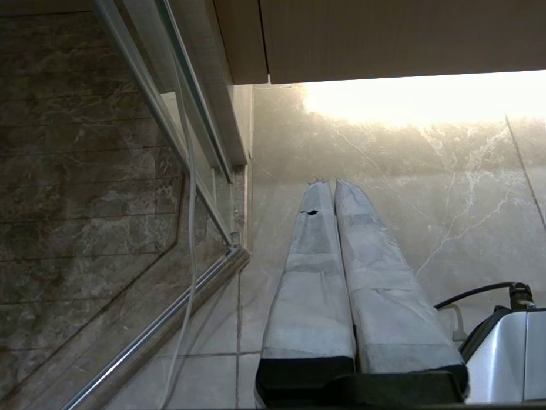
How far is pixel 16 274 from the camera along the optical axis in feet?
2.097

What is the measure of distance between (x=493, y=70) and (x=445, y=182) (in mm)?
201

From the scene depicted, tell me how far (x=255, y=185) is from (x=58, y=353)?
41.1 cm

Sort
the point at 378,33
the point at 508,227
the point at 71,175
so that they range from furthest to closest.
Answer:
the point at 71,175 > the point at 508,227 > the point at 378,33

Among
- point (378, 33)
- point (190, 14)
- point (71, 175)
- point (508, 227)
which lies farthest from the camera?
point (71, 175)

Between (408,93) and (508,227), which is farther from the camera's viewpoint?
(408,93)

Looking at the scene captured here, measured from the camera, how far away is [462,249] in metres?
0.618

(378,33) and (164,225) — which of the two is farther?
(164,225)

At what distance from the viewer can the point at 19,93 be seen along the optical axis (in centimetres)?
82.4

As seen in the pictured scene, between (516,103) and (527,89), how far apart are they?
0.161ft

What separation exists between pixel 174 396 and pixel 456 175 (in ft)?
1.979

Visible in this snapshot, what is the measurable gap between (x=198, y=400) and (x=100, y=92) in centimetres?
63.0

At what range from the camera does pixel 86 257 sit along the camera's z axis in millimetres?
647

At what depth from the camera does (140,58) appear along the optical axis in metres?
0.318

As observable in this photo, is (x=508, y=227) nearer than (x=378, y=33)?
No

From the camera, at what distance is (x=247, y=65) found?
0.566 metres

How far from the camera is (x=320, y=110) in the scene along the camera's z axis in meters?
0.786

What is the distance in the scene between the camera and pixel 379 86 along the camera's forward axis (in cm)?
79.5

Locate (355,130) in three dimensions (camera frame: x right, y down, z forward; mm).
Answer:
(165, -149, 754)

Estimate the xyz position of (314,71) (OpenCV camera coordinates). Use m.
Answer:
(0.063, -0.202, 0.577)

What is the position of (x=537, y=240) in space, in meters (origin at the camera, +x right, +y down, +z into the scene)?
(0.449, 0.060, 0.610)

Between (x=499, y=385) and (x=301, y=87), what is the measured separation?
64.7 centimetres

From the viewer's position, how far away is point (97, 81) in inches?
32.52
